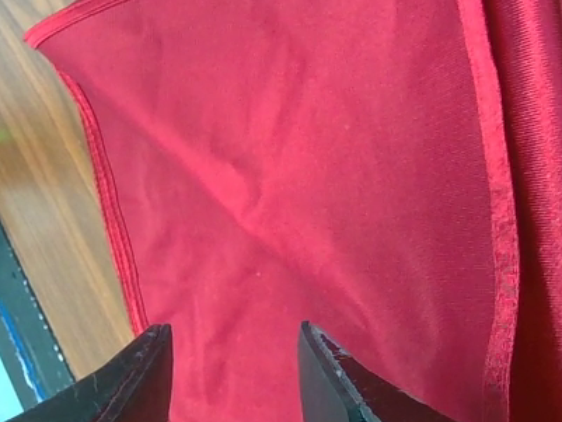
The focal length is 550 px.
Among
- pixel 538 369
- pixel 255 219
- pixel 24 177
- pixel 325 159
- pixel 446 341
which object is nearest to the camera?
pixel 538 369

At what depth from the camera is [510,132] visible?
0.480 feet

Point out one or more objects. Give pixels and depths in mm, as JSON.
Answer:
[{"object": "napkin", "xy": [311, 135], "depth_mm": 195}]

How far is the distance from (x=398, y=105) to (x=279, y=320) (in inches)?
3.76

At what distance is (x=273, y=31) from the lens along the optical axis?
0.199 meters

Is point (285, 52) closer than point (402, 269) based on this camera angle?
No

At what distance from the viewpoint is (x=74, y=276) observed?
1.126ft

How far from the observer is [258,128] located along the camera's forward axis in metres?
0.211

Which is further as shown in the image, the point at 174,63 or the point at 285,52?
the point at 174,63

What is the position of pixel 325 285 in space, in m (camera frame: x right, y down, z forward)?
(0.016, 0.027, 0.200)

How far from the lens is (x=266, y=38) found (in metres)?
0.202

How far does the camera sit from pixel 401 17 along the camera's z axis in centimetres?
16.7

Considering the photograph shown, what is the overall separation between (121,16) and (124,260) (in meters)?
0.121

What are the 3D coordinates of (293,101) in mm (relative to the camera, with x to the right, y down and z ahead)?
(4, -38, 198)

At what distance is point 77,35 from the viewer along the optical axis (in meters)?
0.276

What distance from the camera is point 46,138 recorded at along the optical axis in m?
0.335

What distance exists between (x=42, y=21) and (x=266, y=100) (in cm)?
15.8
